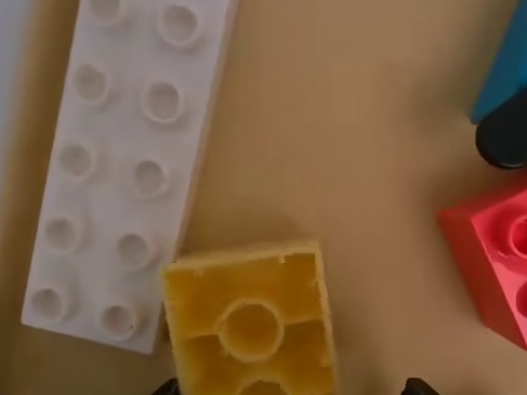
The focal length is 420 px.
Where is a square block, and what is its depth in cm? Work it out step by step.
Location: (248, 310)
Edges: (179, 377), (333, 353)
Apparent size = √((333 - 179)² + (377 - 353)²) = 156 px
Actual size ≈ 3.1 cm
Distance from the camera = focal length · actual size / apparent size = 420 · 3.1 / 156 = 8.3 cm
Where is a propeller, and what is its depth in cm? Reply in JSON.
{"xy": [526, 127], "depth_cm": 7.9}
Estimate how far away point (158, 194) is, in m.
0.094
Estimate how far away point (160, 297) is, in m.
0.097
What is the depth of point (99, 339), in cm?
9.9
